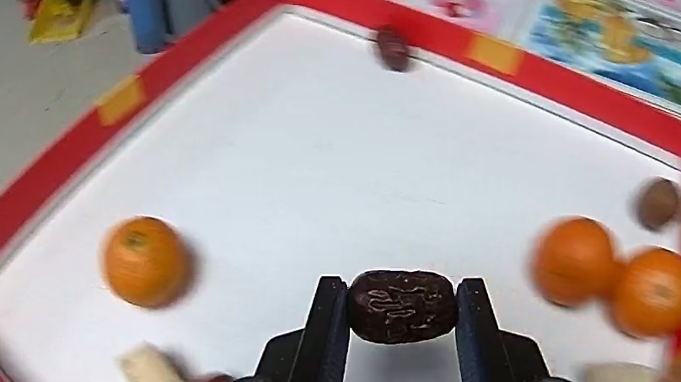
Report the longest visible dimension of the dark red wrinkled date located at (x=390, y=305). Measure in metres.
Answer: ~0.023 metres.
